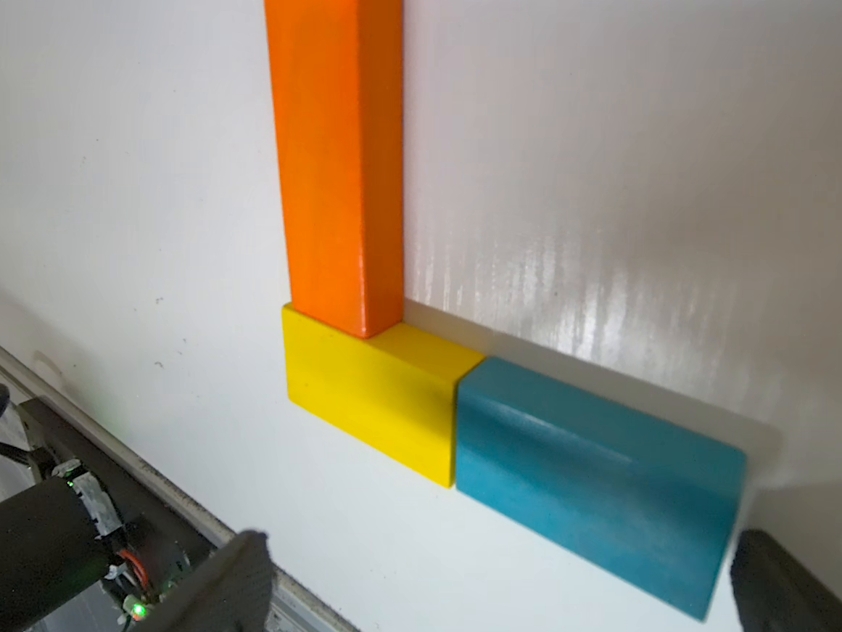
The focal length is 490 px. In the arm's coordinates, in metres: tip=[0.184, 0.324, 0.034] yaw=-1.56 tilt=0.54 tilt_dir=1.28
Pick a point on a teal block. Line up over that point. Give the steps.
Teal block: at (597, 485)
Spot straight below the gripper: (533, 509)
Gap right in the image ≈ 0.014 m
Gap up in the image ≈ 0.012 m
Image right, in the arm's axes = (cos(yaw), sin(yaw)) = (cos(-1.56), sin(-1.56)) = (0.011, -1.000)
Image up, in the arm's axes = (-sin(yaw), cos(yaw)) = (1.000, 0.011)
Move = gap right × image right + gap up × image up = 0.014 × (0.011, -1.000) + 0.012 × (1.000, 0.011) = (0.012, -0.014) m
Goal = tip + move = (0.184, 0.324) + (0.012, -0.014) = (0.196, 0.310) m
Length of the move = √(0.012² + (-0.014)²) = 0.018 m
Lined up before moving (within 0.02 m)? 0.018 < 0.02, so yes
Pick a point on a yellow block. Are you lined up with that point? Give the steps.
Yellow block: at (371, 403)
Spot straight below the gripper: (533, 509)
Gap right in the image ≈ -0.047 m
Gap up in the image ≈ 0.013 m
Image right, in the arm's axes = (cos(yaw), sin(yaw)) = (cos(-1.56), sin(-1.56)) = (0.011, -1.000)
Image up, in the arm's axes = (-sin(yaw), cos(yaw)) = (1.000, 0.011)
Move = gap right × image right + gap up × image up = -0.047 × (0.011, -1.000) + 0.013 × (1.000, 0.011) = (0.012, 0.047) m
Goal = tip + move = (0.184, 0.324) + (0.012, 0.047) = (0.196, 0.371) m
Length of the move = √(0.012² + 0.047²) = 0.049 m
Lined up (within 0.02 m)? 0.049 ≥ 0.02, so no
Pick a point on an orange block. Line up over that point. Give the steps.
Orange block: at (333, 108)
Spot straight below the gripper: (533, 509)
Gap right in the image ≈ -0.050 m
Gap up in the image ≈ 0.081 m
Image right, in the arm's axes = (cos(yaw), sin(yaw)) = (cos(-1.56), sin(-1.56)) = (0.011, -1.000)
Image up, in the arm's axes = (-sin(yaw), cos(yaw)) = (1.000, 0.011)
Move = gap right × image right + gap up × image up = -0.050 × (0.011, -1.000) + 0.081 × (1.000, 0.011) = (0.080, 0.051) m
Goal = tip + move = (0.184, 0.324) + (0.080, 0.051) = (0.264, 0.375) m
Length of the move = √(0.080² + 0.051²) = 0.095 m
Lined up before moving (within 0.02 m)? 0.095 ≥ 0.02, so no
